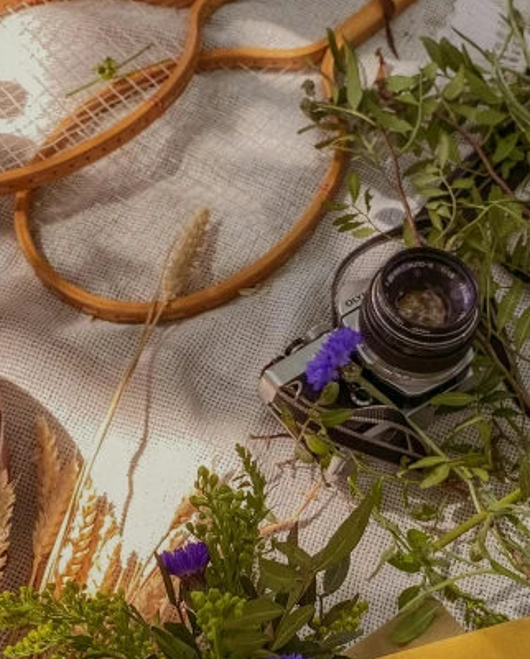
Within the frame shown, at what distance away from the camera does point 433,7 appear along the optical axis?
106 cm

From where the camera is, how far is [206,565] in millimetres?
514

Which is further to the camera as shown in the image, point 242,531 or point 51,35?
point 51,35

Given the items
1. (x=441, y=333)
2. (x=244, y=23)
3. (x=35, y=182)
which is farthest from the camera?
(x=244, y=23)

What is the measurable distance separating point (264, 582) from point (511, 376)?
0.35 m

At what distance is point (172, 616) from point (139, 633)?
0.59ft

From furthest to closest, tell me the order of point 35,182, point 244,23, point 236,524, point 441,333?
1. point 244,23
2. point 35,182
3. point 441,333
4. point 236,524

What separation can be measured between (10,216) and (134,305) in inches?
6.8

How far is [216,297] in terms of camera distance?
0.87 meters

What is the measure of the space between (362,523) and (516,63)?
2.05ft

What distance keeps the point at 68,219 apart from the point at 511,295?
408mm

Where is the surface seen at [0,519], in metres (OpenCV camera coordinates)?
(-0.18, 0.13, 0.67)

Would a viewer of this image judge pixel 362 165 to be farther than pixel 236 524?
Yes

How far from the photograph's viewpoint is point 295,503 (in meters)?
0.83

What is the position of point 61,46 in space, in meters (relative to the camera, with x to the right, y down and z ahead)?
(-0.20, -0.27, 0.95)

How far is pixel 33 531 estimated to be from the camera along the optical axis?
0.80 meters

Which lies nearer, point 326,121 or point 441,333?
point 441,333

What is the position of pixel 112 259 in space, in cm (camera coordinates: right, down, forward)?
(-14, -6, 91)

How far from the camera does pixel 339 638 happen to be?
1.67ft

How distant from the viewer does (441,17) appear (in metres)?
1.05

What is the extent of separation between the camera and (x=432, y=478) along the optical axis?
29.7 inches

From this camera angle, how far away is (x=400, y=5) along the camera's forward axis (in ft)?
3.39

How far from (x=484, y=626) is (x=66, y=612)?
321 millimetres
